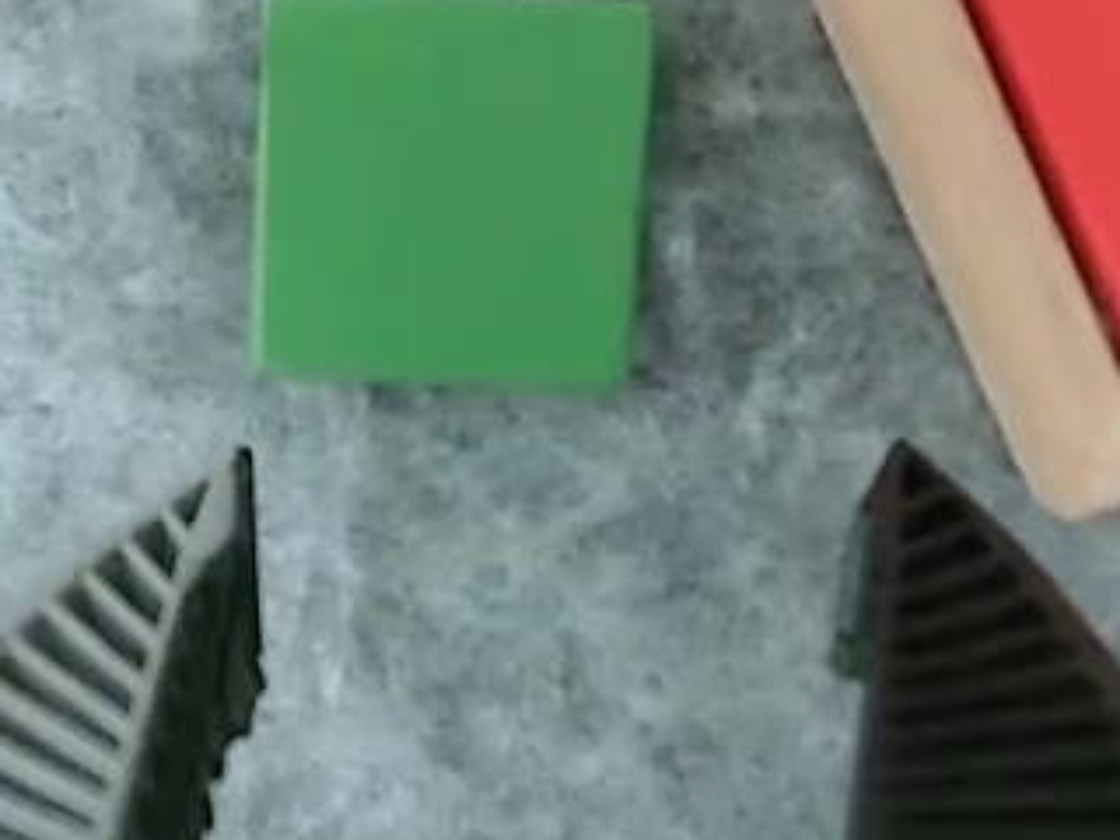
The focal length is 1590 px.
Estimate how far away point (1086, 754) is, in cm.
9.3
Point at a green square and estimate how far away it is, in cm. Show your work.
Location: (456, 190)
Edge pixels: (253, 178), (645, 198)
Span in the image = √((645 - 253)² + (198 - 178)²) = 393 px
Real span ≈ 3.3 cm
Distance = focal length × real span / span in the image = 1590 × 3.3 / 393 = 13.4 cm
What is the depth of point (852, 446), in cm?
14.3
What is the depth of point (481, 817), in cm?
15.0
